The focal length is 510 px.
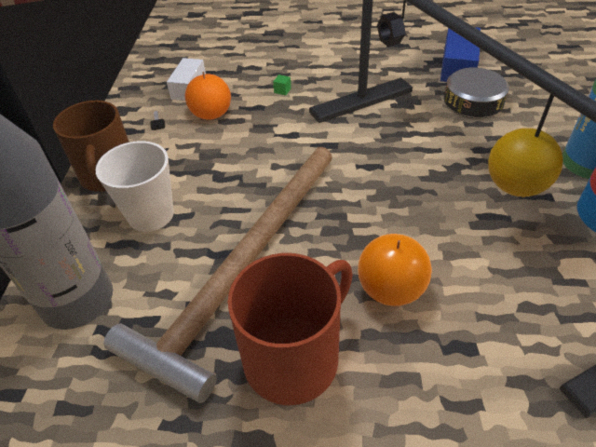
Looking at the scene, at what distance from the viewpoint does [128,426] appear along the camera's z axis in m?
0.438

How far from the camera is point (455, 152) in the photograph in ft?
2.188

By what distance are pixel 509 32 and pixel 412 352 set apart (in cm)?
66.1

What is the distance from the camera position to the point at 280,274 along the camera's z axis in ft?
1.463

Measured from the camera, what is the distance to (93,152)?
1.911ft

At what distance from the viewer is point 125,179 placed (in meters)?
0.592

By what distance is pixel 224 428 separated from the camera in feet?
1.420

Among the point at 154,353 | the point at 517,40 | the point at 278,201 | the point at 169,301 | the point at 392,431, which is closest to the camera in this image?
the point at 392,431

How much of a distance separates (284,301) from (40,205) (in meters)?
0.225

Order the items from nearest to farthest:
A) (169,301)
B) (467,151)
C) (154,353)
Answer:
(154,353), (169,301), (467,151)

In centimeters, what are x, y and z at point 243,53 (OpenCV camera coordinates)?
(-9.3, -29.1, 86.3)

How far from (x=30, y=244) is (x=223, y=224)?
0.731 feet

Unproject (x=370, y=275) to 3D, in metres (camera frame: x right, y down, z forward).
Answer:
(0.068, 0.049, 0.477)

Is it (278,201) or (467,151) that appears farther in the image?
(467,151)

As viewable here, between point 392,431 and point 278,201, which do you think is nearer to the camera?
point 392,431

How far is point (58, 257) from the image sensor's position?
44.1 centimetres

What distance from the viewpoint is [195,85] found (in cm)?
69.8

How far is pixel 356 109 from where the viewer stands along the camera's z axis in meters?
0.734

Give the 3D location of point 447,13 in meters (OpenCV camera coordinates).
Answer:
(0.152, -0.214, 0.515)

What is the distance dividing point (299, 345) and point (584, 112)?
11.53 inches

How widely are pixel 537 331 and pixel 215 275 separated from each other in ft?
1.048

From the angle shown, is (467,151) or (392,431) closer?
(392,431)

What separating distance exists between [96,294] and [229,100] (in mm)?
345
